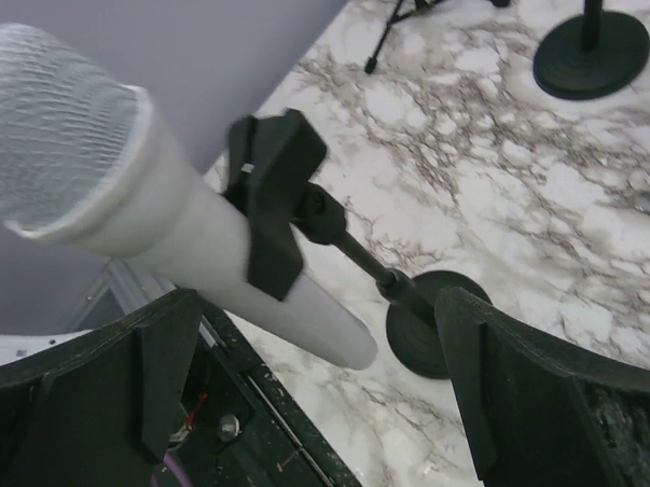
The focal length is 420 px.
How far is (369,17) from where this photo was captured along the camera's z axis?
2.091 ft

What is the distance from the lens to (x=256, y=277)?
0.169 m

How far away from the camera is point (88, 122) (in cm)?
11.1

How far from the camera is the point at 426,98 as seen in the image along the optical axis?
0.536 meters

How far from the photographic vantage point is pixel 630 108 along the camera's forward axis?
416 mm

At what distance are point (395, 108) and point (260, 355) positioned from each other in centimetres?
35.9

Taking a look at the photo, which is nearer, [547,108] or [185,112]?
[547,108]

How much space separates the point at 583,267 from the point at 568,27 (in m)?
0.276

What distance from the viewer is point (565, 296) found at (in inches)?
15.16

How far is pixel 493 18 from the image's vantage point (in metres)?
0.531

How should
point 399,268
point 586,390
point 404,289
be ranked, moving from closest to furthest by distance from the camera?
point 586,390, point 404,289, point 399,268

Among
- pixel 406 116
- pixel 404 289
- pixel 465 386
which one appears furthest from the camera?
pixel 406 116

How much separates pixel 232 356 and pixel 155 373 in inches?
17.59

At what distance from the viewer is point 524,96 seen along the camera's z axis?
47.5 cm

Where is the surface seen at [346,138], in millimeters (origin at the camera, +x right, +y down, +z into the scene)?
(29, -142, 573)

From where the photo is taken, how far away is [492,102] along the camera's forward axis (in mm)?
490

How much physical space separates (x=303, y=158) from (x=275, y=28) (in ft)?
1.895

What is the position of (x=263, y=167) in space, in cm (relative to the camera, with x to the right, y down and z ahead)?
(-2.5, -3.1, 17.1)

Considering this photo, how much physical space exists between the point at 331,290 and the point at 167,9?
0.428 meters

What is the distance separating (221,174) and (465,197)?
0.380 meters

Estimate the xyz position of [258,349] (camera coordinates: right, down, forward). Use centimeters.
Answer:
(-8.2, 13.0, 52.1)

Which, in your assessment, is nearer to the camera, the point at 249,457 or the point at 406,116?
the point at 249,457

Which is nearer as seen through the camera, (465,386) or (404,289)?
(465,386)
